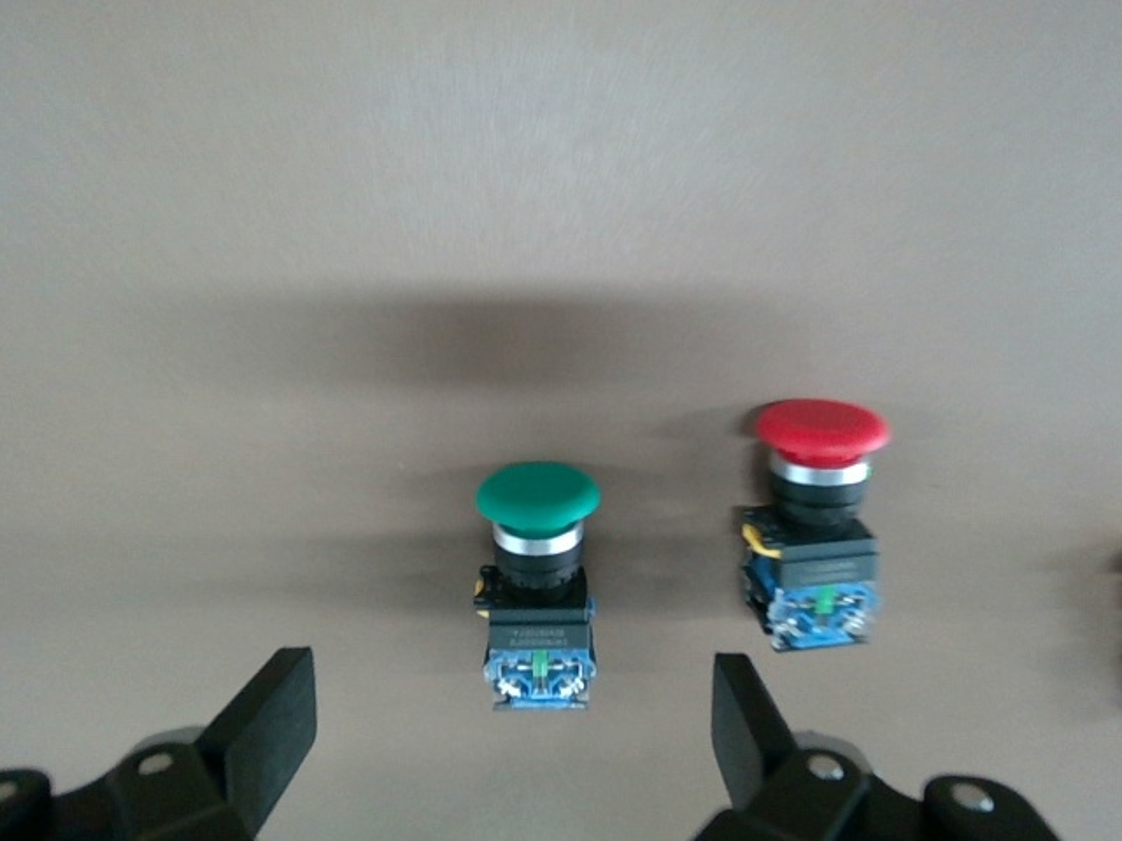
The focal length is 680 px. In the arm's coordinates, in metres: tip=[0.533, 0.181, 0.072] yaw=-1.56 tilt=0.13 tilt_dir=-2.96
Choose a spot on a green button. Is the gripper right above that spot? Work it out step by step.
Green button: pixel (540, 587)
Spot straight below the gripper: (525, 574)
Gap right in the picture ≈ 0.004 m
Gap up in the picture ≈ -0.005 m
Picture right, in the arm's axes = (cos(yaw), sin(yaw)) = (cos(-1.56), sin(-1.56)) = (0.011, -1.000)
Picture up, in the arm's axes = (-sin(yaw), cos(yaw)) = (1.000, 0.011)
Move = gap right · picture right + gap up · picture up = 0.004 · (0.011, -1.000) + (-0.005) · (1.000, 0.011) = (-0.005, -0.004) m
New position = tip + move = (0.533, 0.181) + (-0.005, -0.004) = (0.528, 0.177) m
Length of the move = √((-0.005)² + (-0.004)²) = 0.006 m
Lined up (within 0.02 m)? 0.006 < 0.02, so yes
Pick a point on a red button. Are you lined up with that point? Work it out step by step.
Red button: pixel (817, 526)
Spot straight below the gripper: (525, 574)
Gap right in the picture ≈ 0.092 m
Gap up in the picture ≈ 0.014 m
Picture right, in the arm's axes = (cos(yaw), sin(yaw)) = (cos(-1.56), sin(-1.56)) = (0.011, -1.000)
Picture up, in the arm's axes = (-sin(yaw), cos(yaw)) = (1.000, 0.011)
Move = gap right · picture right + gap up · picture up = 0.092 · (0.011, -1.000) + 0.014 · (1.000, 0.011) = (0.015, -0.092) m
New position = tip + move = (0.533, 0.181) + (0.015, -0.092) = (0.548, 0.089) m
Length of the move = √(0.015² + (-0.092)²) = 0.093 m
Lined up (within 0.02 m)? 0.093 ≥ 0.02, so no
